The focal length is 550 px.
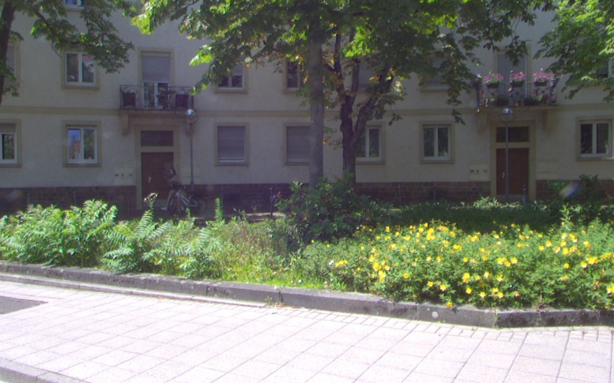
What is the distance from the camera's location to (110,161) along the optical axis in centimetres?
2229

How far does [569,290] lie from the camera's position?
16.5 feet

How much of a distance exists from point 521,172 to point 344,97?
9.21 metres

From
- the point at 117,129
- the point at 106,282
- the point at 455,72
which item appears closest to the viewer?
the point at 106,282

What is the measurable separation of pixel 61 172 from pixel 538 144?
65.1 ft

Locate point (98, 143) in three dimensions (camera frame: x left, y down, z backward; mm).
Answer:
(8542, -1901, -22113)

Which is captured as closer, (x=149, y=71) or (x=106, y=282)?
(x=106, y=282)

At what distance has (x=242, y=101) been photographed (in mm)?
23828

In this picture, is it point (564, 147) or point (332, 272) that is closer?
point (332, 272)

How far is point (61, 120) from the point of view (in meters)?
21.5

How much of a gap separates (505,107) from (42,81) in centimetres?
1880

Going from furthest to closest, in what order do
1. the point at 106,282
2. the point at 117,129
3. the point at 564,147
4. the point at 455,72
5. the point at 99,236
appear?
the point at 564,147 > the point at 117,129 > the point at 455,72 > the point at 99,236 > the point at 106,282

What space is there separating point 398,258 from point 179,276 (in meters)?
2.86

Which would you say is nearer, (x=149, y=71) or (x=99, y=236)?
(x=99, y=236)

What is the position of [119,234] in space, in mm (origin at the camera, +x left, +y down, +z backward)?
(3145, 680, -9036)

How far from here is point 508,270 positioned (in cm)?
521

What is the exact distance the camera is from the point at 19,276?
26.2 feet

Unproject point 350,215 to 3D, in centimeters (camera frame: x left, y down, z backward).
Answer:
(-63, 34, -824)

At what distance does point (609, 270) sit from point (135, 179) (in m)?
20.1

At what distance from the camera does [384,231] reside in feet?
21.7

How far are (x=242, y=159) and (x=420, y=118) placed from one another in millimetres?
7959

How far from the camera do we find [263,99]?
23989 millimetres

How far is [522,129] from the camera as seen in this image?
25.9 meters
